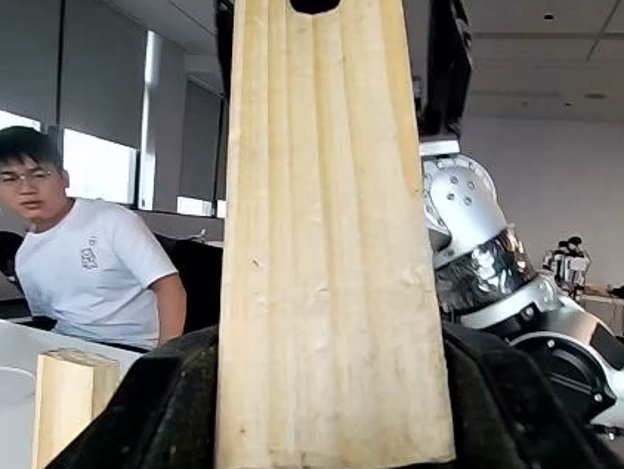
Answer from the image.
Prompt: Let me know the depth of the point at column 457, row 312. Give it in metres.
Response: Around 0.315 metres.

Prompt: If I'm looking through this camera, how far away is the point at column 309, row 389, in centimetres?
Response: Around 7.0 centimetres.

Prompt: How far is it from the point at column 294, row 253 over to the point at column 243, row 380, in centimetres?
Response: Around 2.4 centimetres.

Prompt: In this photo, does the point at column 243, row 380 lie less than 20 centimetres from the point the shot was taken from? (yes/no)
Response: Yes.

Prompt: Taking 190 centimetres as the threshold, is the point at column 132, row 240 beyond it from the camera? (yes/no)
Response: No.

